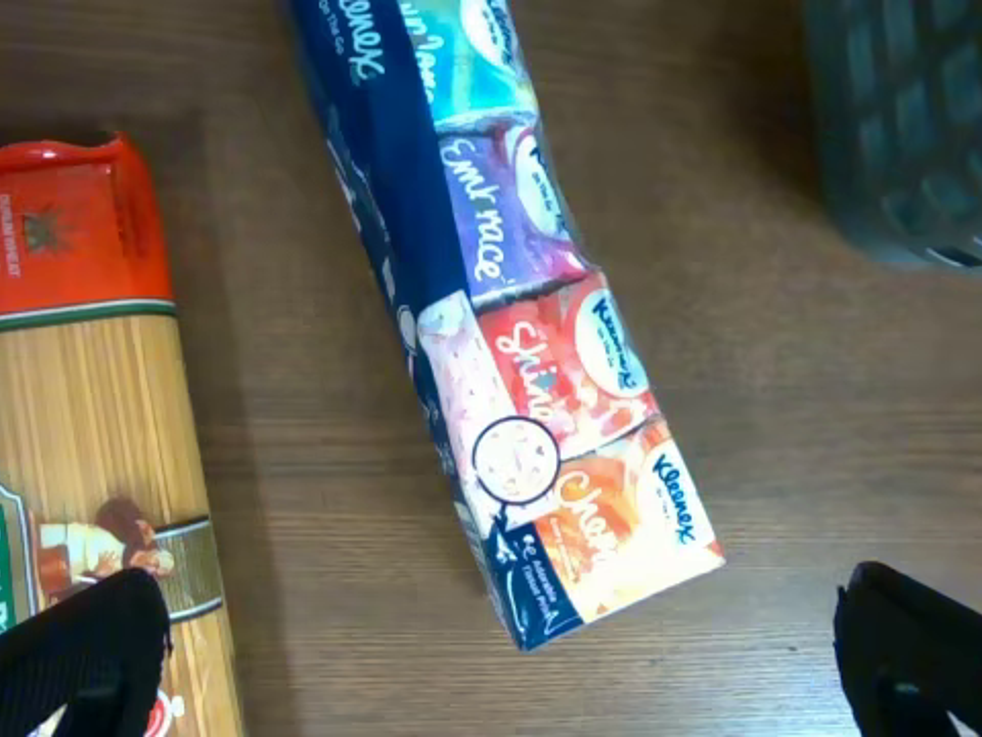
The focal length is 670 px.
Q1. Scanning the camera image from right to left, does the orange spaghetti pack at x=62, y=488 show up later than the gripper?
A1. yes

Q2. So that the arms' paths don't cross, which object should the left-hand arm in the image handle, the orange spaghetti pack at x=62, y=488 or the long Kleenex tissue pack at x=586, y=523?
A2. the orange spaghetti pack

